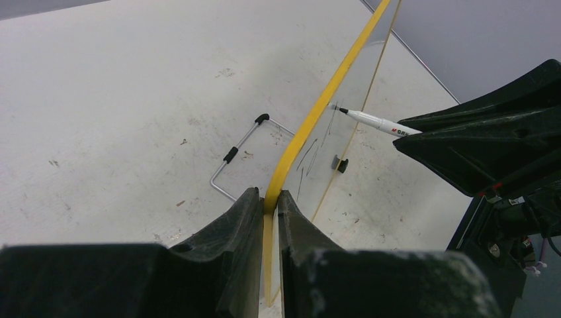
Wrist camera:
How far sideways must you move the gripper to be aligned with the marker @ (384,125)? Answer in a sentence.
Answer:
To be in line with the marker @ (384,125), the fingertips should slide 9.0 cm right.
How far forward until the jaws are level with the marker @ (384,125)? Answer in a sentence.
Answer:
Projected onto the approach axis, the distance from the fingertips to the marker @ (384,125) comes to 9.0 cm.
